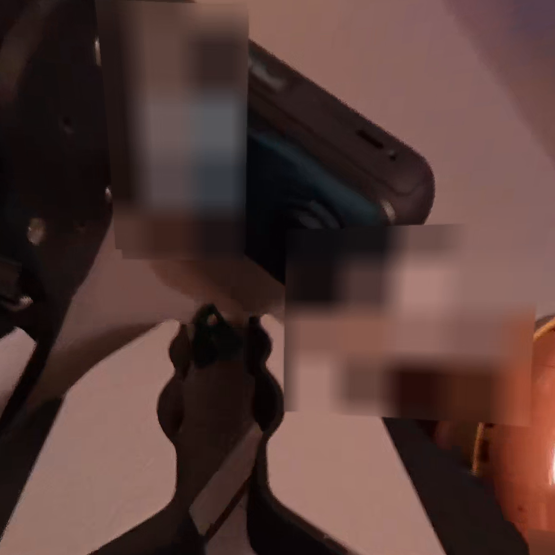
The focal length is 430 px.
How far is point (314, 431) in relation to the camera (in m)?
0.083

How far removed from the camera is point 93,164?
0.110 m

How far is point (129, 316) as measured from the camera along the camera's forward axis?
14.0cm

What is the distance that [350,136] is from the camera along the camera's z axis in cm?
10.6

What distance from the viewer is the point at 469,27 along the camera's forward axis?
0.678 feet

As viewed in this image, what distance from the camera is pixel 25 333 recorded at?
108mm

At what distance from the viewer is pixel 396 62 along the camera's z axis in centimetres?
19.4

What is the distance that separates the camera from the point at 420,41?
199 millimetres

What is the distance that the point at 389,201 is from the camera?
9.8 centimetres
